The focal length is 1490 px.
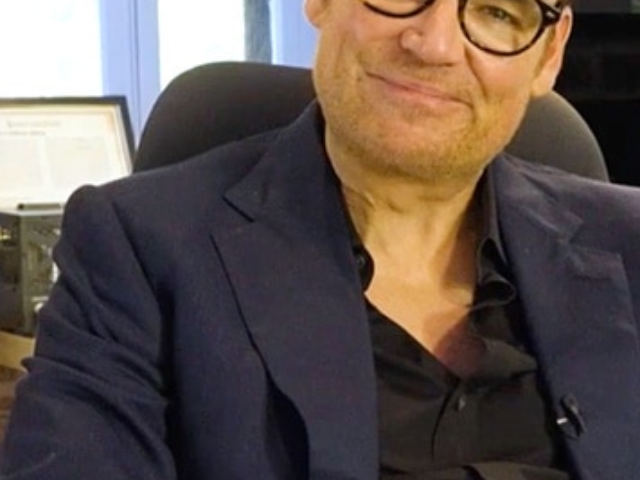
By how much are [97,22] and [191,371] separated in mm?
1641

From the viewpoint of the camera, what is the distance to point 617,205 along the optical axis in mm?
1476

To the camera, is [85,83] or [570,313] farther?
[85,83]

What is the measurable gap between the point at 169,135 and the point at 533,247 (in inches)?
14.8

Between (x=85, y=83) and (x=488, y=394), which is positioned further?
(x=85, y=83)

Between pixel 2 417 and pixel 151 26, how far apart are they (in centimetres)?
79

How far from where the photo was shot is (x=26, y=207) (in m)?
2.25

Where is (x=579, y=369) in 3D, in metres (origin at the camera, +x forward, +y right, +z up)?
(1.35, 0.24, -0.12)

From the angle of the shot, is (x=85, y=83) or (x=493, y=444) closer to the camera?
(x=493, y=444)

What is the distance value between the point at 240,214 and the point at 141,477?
25 cm

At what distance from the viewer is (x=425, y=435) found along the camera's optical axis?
1.31m

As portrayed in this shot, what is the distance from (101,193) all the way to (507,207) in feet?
1.27

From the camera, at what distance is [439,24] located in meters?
1.31

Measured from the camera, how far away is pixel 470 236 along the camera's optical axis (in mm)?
1455

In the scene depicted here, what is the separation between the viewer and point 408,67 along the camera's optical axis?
132 cm

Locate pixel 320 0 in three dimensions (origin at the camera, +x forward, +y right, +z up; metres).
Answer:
(1.42, 0.00, 0.23)

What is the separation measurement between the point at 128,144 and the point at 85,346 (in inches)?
56.0

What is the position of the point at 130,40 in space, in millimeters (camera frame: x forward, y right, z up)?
(2803, -348, 368)

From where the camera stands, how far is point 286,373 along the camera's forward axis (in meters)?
1.26

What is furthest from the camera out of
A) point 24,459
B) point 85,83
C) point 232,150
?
point 85,83

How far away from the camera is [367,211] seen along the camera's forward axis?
1.41 metres

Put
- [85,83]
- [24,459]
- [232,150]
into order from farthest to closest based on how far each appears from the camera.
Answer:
[85,83] > [232,150] > [24,459]

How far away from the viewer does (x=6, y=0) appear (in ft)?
8.81
